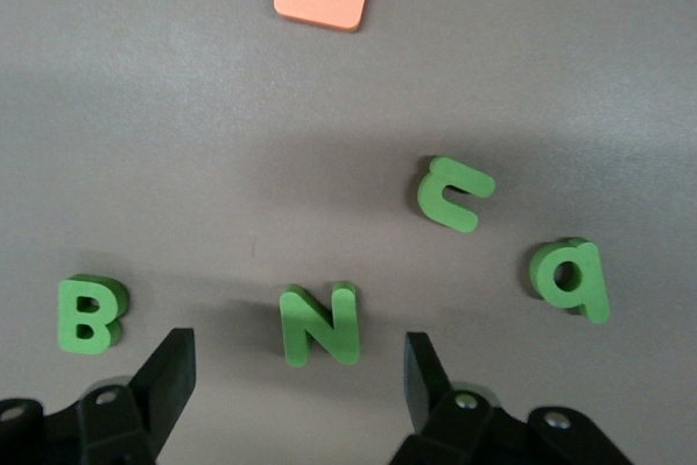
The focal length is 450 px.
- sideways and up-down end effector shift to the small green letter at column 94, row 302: 9 cm to the left, 1 cm up
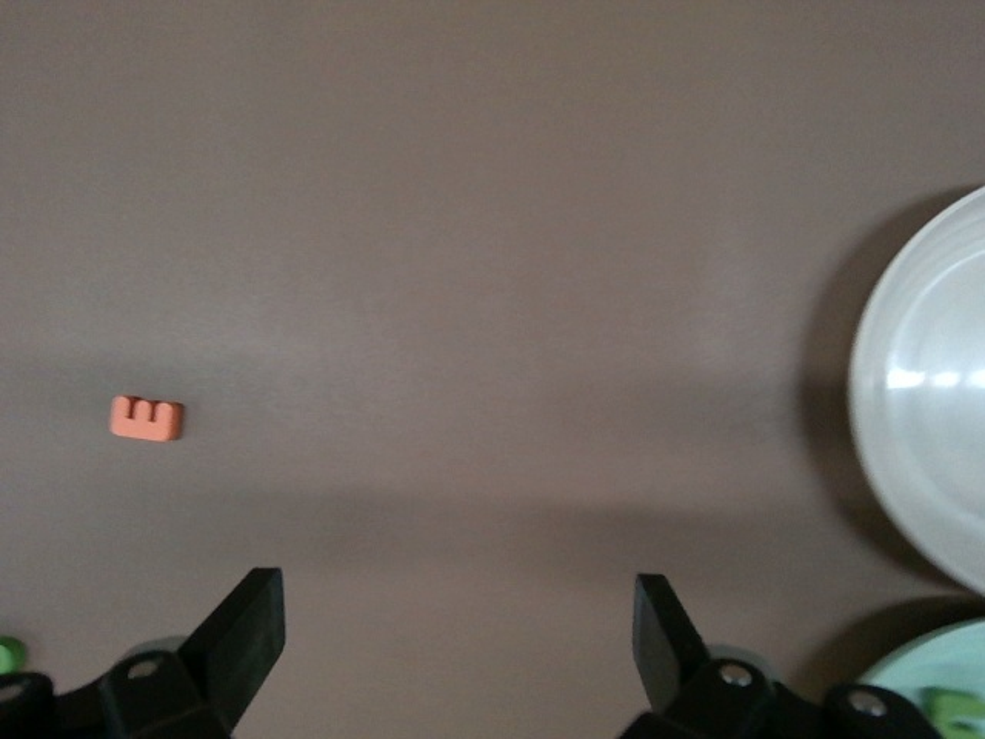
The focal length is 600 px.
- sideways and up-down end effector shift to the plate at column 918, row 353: 21 cm to the right, 6 cm up
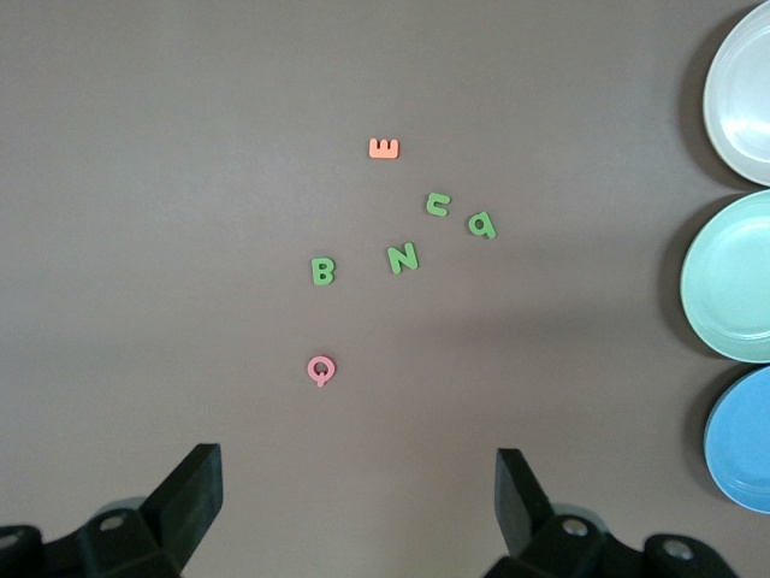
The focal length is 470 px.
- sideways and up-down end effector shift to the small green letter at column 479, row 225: 11 cm to the right, 11 cm up
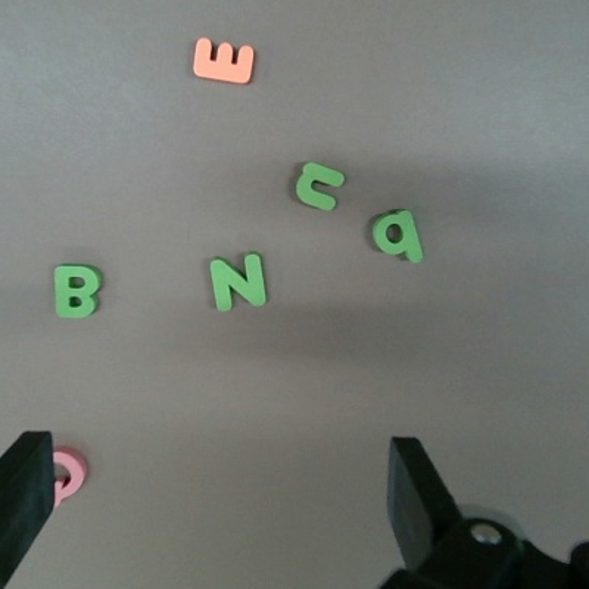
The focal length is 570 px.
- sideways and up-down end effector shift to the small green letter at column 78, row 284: 10 cm to the left, 2 cm up
